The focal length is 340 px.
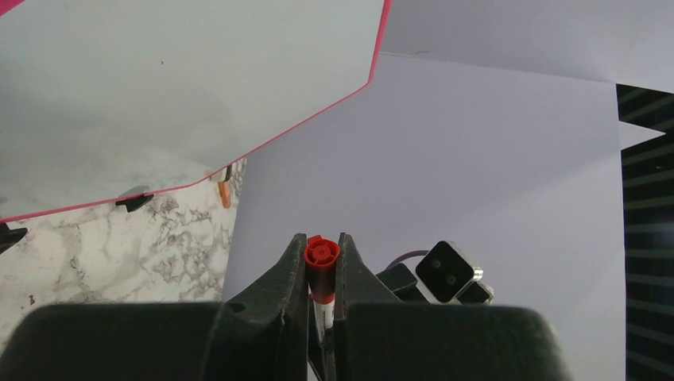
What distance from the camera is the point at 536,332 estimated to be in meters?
0.03

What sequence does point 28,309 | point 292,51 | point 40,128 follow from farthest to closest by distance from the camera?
1. point 28,309
2. point 292,51
3. point 40,128

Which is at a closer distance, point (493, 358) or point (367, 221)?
point (493, 358)

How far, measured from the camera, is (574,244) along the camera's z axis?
80.5 cm

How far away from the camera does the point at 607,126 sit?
0.85m

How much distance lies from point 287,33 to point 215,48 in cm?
4.3

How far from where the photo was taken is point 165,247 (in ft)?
1.66

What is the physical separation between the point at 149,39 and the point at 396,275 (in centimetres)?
22.2

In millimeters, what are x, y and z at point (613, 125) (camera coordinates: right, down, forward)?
(681, -172, 849)

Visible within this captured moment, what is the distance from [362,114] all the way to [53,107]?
813 mm

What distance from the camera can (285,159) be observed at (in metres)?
0.89

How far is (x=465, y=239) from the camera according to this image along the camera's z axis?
2.731 ft

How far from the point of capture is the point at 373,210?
86.2 centimetres

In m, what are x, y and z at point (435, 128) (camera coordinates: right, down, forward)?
(0.247, -0.173, 0.895)

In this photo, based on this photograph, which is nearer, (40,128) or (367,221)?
(40,128)

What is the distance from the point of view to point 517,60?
0.84 meters

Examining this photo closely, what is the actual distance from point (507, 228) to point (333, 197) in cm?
43.0
